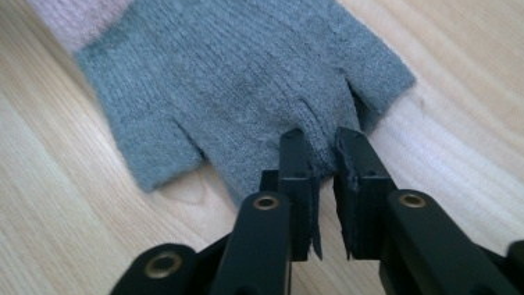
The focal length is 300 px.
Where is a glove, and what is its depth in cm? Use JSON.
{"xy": [225, 57], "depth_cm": 10.2}
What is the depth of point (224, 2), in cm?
10.9
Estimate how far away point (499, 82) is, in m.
0.145
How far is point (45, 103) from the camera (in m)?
0.141
